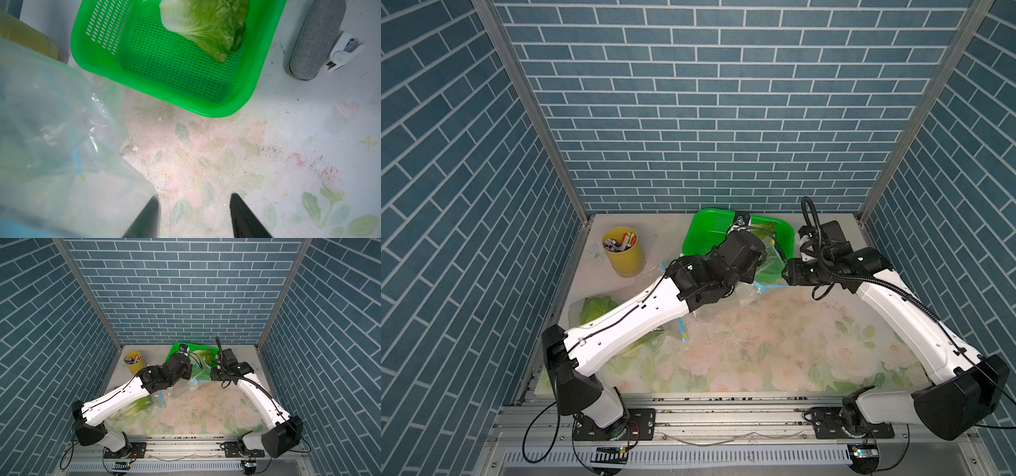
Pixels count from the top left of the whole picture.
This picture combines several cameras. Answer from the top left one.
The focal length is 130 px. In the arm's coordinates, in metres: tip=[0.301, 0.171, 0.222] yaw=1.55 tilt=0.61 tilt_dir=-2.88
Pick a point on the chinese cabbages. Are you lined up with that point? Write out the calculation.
Chinese cabbages: pixel (203, 25)
Spot straight below the gripper: (210, 159)
Error right in the picture: about -0.006 m
Error up in the picture: about 0.236 m
Picture right, in the arm's axes = (cos(yaw), sin(yaw)) = (cos(1.55), sin(1.55)) = (0.021, 1.000)
Picture up, in the arm's axes = (-sin(yaw), cos(yaw)) = (-1.000, 0.021)
Move = error right * picture right + error up * picture up = -0.006 * (0.021, 1.000) + 0.236 * (-1.000, 0.021) = (-0.236, -0.001) m
New position = tip + move = (0.301, 0.171) + (-0.236, -0.001) = (0.065, 0.170) m
Distance to move = sqrt((-0.236)^2 + (-0.001)^2) = 0.236 m
Lined up (within 0.02 m)? 0.236 >= 0.02, so no
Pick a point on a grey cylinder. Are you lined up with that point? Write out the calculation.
Grey cylinder: pixel (315, 39)
Spot straight below the gripper: (210, 159)
Error right in the picture: about 0.198 m
Error up in the picture: about 0.216 m
Picture right, in the arm's axes = (cos(yaw), sin(yaw)) = (cos(1.55), sin(1.55)) = (0.021, 1.000)
Picture up, in the arm's axes = (-sin(yaw), cos(yaw)) = (-1.000, 0.021)
Move = error right * picture right + error up * picture up = 0.198 * (0.021, 1.000) + 0.216 * (-1.000, 0.021) = (-0.212, 0.203) m
New position = tip + move = (0.301, 0.171) + (-0.212, 0.203) = (0.089, 0.374) m
Distance to move = sqrt((-0.212)^2 + 0.203^2) = 0.294 m
Lined up (within 0.02 m)? 0.294 >= 0.02, so no
